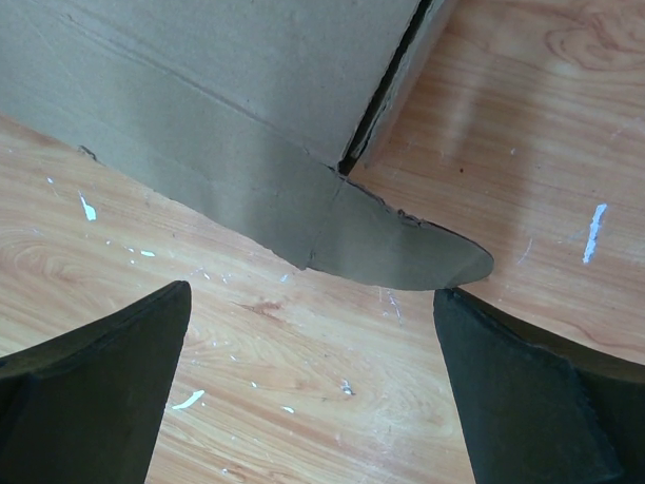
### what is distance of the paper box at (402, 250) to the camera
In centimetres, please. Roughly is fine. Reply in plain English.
About 13 cm from the camera.

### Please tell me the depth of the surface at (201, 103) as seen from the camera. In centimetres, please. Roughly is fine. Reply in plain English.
14 cm, roughly.

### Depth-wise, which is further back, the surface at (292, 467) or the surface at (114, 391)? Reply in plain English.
The surface at (292, 467) is more distant.

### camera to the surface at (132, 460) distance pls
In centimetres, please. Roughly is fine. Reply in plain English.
10 cm or so.

